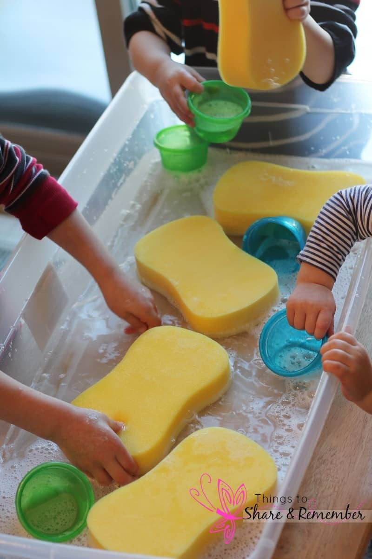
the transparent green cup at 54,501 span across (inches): 3.3
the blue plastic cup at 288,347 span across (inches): 3.2
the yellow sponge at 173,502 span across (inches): 3.7
